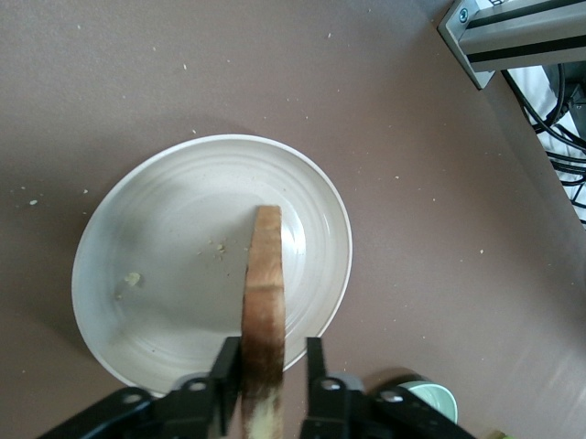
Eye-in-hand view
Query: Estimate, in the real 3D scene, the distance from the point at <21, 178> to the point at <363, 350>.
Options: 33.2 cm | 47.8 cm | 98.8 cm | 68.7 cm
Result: 33.2 cm
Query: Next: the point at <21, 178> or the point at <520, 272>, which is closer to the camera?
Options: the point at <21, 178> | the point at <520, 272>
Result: the point at <21, 178>
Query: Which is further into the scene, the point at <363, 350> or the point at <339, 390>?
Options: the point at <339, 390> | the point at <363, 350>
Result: the point at <363, 350>
